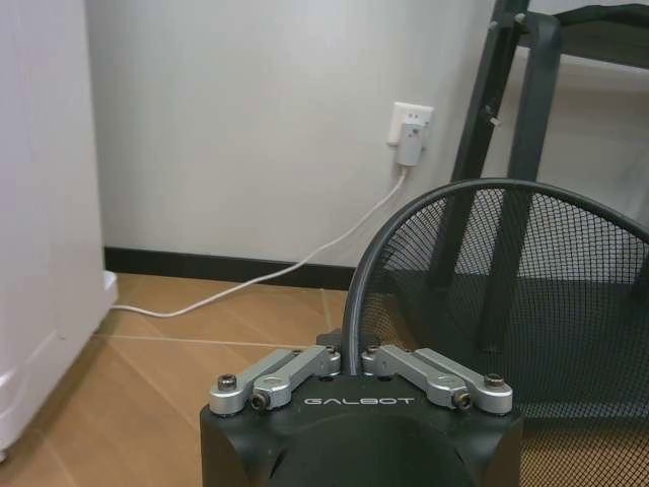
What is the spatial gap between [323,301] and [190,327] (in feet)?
0.951

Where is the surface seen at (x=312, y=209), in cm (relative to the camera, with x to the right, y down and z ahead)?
(-2.5, -8.5, 86.3)

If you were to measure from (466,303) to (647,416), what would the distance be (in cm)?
30.5

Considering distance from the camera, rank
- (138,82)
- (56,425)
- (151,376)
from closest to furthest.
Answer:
(56,425) → (151,376) → (138,82)

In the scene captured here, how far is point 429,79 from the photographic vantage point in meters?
0.786

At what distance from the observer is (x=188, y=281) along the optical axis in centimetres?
88.0

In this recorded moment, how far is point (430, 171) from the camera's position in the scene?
85.7 cm

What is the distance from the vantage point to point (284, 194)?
0.846 meters

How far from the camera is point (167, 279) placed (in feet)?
2.880

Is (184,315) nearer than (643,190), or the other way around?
(184,315)

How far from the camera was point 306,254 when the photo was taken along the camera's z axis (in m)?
0.900

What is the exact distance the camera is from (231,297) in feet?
2.786

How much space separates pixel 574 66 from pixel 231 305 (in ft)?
2.796

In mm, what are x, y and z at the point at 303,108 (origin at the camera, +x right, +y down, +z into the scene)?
(-41, -279, 784)

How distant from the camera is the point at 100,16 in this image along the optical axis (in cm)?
69.4

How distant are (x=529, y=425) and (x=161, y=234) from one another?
759mm

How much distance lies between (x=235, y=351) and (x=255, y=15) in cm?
60.3

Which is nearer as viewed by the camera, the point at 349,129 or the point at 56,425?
the point at 56,425

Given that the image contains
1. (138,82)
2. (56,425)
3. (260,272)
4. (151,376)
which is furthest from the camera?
(260,272)

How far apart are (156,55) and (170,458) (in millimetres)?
670

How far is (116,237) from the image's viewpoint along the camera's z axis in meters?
0.857

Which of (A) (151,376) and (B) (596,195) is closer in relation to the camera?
(A) (151,376)

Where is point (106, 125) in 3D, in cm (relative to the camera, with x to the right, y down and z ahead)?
(-42.1, -24.0, 76.4)
